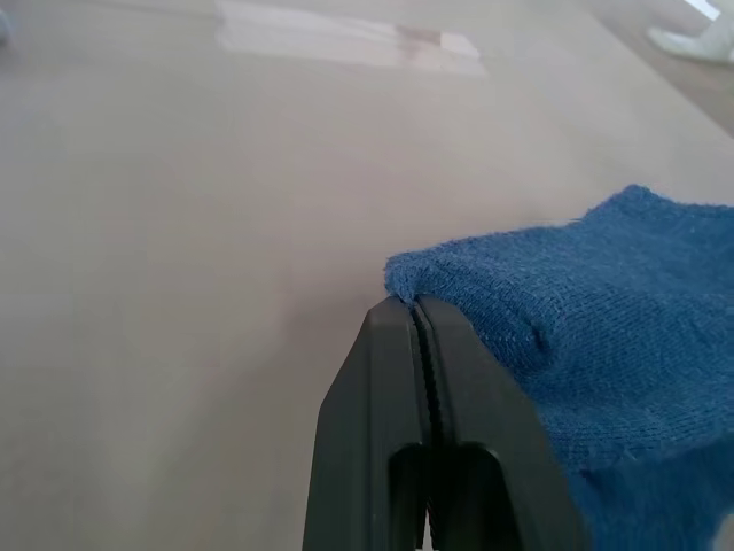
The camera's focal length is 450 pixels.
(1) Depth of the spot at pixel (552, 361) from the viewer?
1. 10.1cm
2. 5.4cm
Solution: 1
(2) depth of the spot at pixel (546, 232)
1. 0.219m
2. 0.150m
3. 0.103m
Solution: 2
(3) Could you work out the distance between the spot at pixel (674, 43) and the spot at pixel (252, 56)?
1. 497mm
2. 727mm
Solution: 1
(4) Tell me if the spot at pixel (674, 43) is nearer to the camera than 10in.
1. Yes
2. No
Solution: 2
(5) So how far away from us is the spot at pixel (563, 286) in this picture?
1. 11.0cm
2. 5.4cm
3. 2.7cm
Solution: 1
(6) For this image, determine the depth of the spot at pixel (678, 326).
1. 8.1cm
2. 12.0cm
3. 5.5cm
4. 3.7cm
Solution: 2
